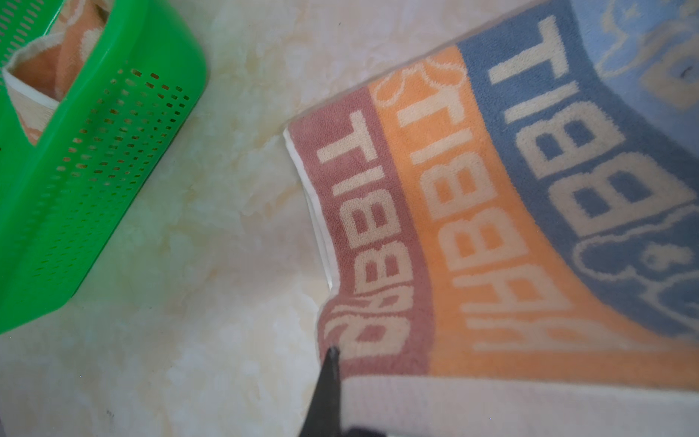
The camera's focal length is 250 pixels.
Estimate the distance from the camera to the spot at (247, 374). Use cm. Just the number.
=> 22.0
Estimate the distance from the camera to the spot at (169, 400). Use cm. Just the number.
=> 23.6
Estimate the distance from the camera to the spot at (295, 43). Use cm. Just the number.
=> 20.9
